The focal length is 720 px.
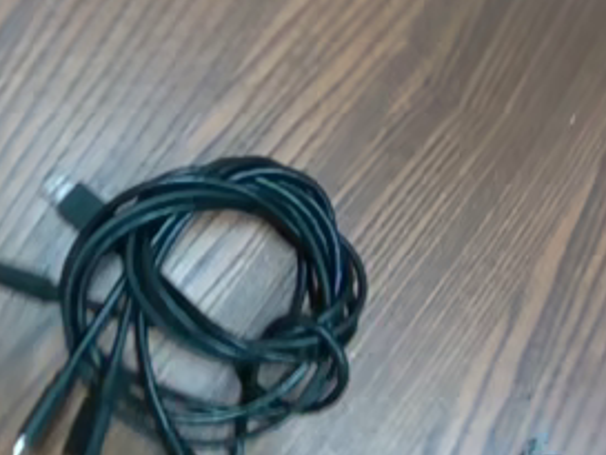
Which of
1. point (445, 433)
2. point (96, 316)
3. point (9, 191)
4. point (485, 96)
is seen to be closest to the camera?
point (96, 316)

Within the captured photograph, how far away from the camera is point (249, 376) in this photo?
0.299 m

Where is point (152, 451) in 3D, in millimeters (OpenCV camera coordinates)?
(-63, 93, 293)

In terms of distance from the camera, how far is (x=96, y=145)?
308 mm

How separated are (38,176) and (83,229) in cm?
4.2

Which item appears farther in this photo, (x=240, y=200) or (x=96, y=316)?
(x=240, y=200)

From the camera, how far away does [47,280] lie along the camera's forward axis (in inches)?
11.37

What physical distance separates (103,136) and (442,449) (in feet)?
0.661

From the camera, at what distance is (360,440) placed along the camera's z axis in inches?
12.51

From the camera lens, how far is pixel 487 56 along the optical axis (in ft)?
1.198

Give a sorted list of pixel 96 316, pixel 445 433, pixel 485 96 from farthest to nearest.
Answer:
1. pixel 485 96
2. pixel 445 433
3. pixel 96 316

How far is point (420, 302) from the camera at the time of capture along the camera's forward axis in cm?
33.5

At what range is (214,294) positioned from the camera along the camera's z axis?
0.311 meters

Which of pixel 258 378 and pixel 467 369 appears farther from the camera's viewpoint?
pixel 467 369

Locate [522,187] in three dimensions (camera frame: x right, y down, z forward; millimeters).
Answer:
(100, -19, 358)

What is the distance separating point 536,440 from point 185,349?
0.527ft

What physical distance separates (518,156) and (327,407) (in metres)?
0.152

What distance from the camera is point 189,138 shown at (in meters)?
0.320

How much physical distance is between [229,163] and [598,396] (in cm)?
19.8

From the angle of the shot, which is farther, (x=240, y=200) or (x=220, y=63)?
(x=220, y=63)

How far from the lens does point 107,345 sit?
0.951 ft

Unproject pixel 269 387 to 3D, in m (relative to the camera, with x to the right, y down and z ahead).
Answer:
(-0.015, 0.066, 0.300)

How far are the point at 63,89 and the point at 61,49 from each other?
19mm
